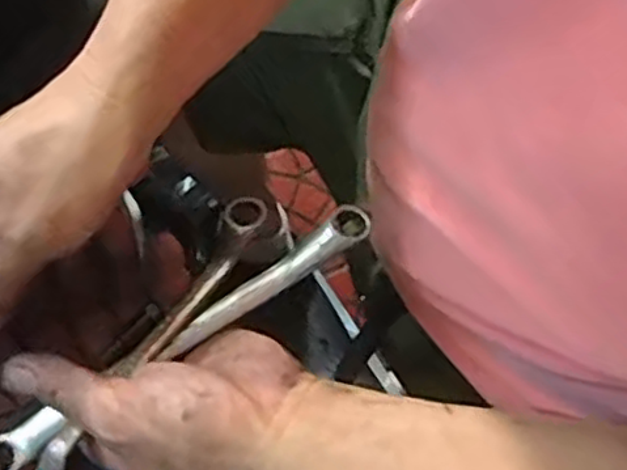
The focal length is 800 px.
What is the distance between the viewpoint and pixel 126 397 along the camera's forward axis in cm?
33.8

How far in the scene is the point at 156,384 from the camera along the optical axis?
34.3cm

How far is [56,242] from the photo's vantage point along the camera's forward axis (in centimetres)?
32.2

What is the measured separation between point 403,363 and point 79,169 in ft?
1.422

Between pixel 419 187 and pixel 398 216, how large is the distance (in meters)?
0.047

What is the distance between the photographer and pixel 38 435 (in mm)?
374

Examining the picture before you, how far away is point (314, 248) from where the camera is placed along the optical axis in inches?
16.79

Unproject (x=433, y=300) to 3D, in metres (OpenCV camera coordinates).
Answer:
(0.061, 0.035, 0.436)

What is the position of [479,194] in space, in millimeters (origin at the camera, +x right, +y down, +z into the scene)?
(69, -17, 354)

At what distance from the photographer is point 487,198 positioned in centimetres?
34.8

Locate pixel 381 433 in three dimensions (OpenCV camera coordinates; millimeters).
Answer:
(27, 87, 355)

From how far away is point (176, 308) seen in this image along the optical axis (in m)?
0.395

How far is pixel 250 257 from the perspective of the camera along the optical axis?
1.015 m

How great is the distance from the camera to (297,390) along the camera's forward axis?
0.366 m
